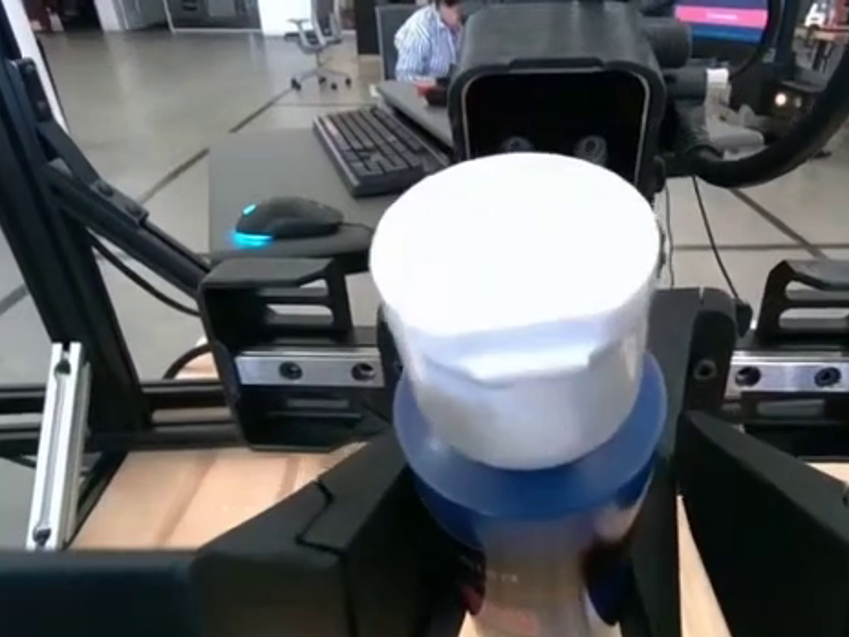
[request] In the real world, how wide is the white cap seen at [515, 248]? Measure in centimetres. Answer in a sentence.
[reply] For the white cap seen at [515, 248], the width is 2.5 cm.
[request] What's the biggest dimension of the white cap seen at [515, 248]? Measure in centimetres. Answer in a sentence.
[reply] Tip to tip, the white cap seen at [515, 248] measures about 3.6 cm.
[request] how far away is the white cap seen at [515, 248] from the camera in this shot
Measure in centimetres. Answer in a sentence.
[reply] From the lens, the white cap seen at [515, 248] is about 6.0 cm away.
